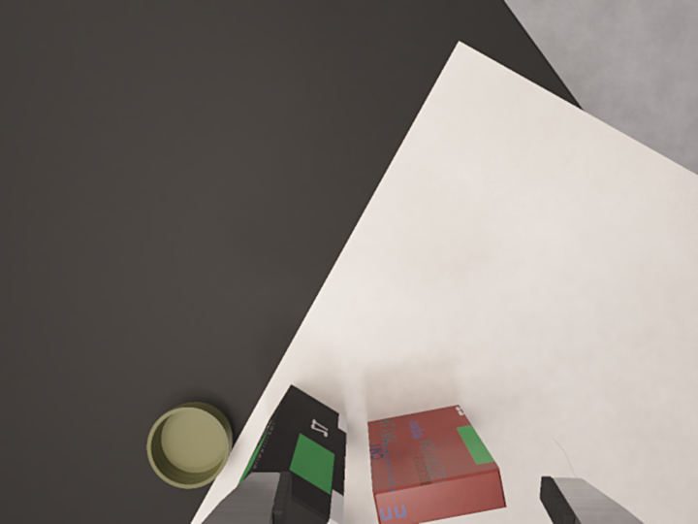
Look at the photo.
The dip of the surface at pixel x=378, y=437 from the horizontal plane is 90 degrees.
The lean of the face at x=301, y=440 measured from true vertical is 0 degrees.
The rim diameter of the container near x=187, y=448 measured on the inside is 3.0 centimeters.
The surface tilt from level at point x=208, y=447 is 0 degrees.
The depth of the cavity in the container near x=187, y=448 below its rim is 1.0 centimeters.
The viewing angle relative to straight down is 2 degrees.
